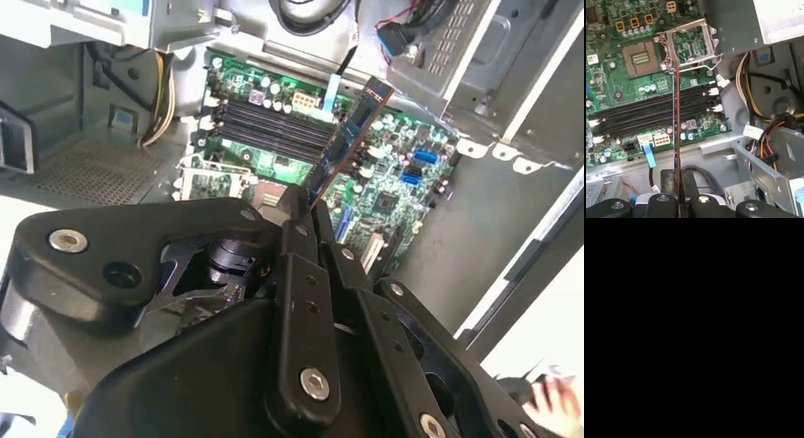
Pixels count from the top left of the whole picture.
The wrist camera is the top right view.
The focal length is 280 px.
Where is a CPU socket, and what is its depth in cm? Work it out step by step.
Pixel: (644, 58)
Edges: (636, 43), (645, 74)
Apparent size = √((645 - 636)² + (74 - 43)²) = 32 px
Real size ≈ 4.0 cm
Distance = focal length · real size / apparent size = 280 · 4.0 / 32 = 35.0 cm
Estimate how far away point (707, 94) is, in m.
0.343
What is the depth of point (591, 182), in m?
0.355
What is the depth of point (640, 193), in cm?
36.8
